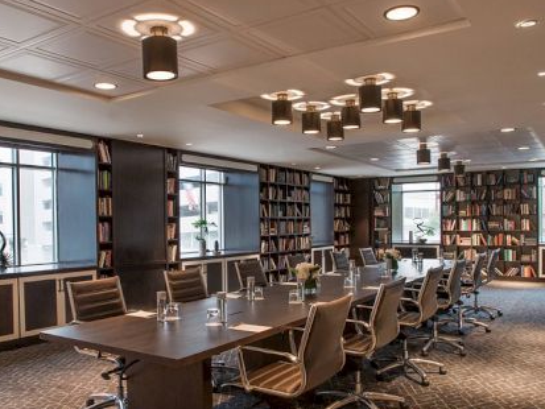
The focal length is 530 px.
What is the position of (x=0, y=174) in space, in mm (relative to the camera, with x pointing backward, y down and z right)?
(-6713, -377, -3505)

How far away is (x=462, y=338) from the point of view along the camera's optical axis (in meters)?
6.42

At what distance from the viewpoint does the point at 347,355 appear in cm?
382

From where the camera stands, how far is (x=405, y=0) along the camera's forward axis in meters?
2.99

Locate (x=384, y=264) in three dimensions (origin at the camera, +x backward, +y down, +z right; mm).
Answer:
(-7242, 832, 1533)

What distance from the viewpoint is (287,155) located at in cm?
944

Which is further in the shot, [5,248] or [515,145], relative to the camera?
[515,145]

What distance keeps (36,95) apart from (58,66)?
92 centimetres

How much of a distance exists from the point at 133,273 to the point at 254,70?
4.35 m

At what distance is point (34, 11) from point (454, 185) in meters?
11.9

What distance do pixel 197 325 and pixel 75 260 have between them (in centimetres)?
436

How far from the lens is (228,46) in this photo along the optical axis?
3.68m

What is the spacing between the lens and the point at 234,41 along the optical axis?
3578 mm

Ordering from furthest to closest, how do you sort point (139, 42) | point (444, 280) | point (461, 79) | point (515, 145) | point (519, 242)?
point (519, 242) → point (515, 145) → point (444, 280) → point (461, 79) → point (139, 42)

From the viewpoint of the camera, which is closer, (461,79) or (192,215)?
(461,79)

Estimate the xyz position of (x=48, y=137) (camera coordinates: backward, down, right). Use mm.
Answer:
(-6565, -827, -2812)

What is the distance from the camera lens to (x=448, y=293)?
5.92 m

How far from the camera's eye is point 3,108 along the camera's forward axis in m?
5.49

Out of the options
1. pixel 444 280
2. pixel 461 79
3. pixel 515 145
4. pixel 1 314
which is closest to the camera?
pixel 461 79

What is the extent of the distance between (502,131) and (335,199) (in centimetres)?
695

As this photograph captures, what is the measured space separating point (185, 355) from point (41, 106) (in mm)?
3790

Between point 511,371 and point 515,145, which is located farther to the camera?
point 515,145

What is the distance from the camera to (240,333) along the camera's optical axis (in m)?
3.13
